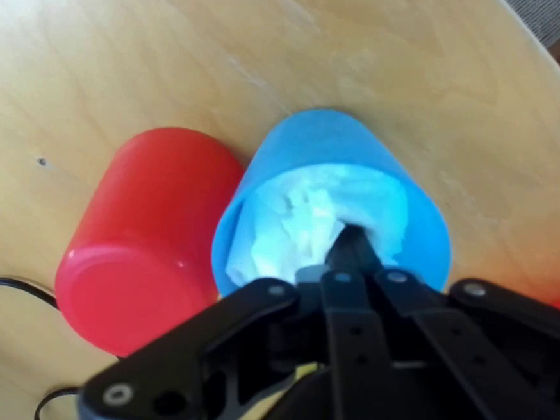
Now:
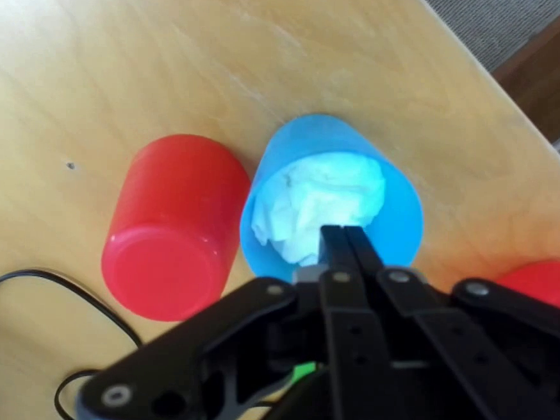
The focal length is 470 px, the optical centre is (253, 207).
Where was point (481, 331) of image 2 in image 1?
on the gripper
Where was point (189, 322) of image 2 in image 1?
on the gripper
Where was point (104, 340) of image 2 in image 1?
[88, 357]
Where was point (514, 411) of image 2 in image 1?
on the gripper
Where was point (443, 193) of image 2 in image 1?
[485, 204]
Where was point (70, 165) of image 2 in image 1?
[41, 160]
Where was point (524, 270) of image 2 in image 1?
out of view
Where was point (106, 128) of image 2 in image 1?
[81, 119]
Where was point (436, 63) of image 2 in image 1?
[484, 42]
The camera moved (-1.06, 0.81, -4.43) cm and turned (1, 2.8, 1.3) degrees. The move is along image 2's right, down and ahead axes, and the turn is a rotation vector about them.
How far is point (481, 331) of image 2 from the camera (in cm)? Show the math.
In image 1: it moves with the camera, so can't triangulate
Depth ≈ 9.7 cm
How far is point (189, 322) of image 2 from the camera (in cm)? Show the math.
In image 1: it moves with the camera, so can't triangulate
Depth ≈ 10.7 cm
